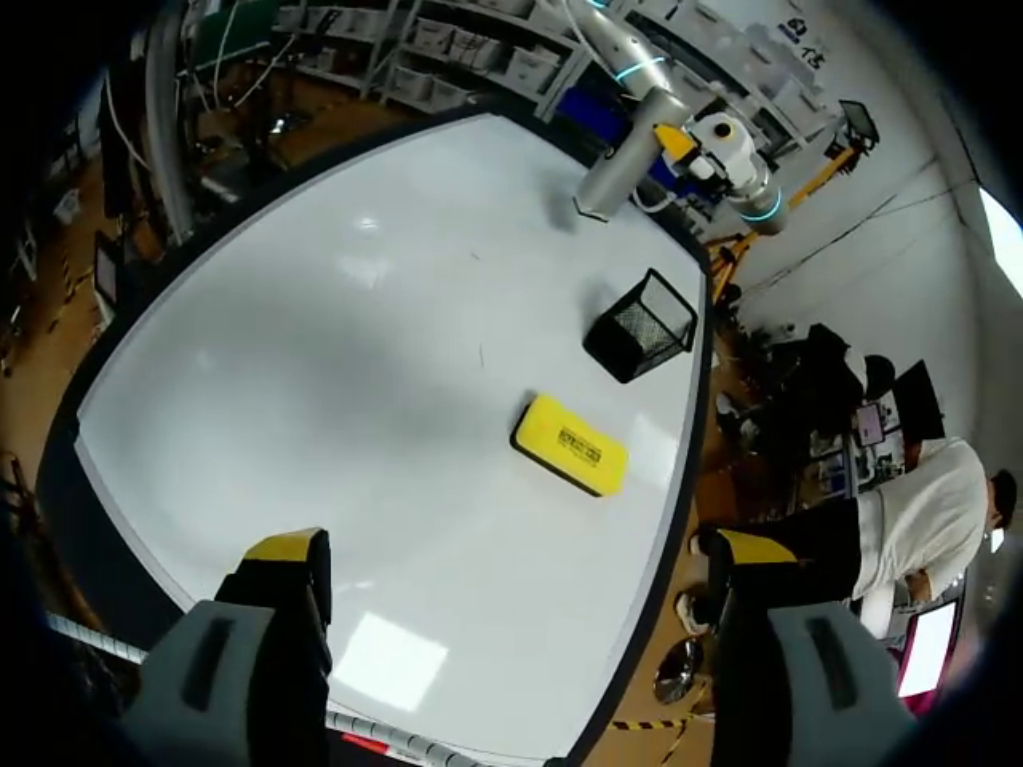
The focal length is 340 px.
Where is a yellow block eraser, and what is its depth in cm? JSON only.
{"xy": [552, 435], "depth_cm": 28.4}
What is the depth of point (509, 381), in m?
0.314
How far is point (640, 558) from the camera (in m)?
0.302
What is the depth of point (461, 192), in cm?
39.1
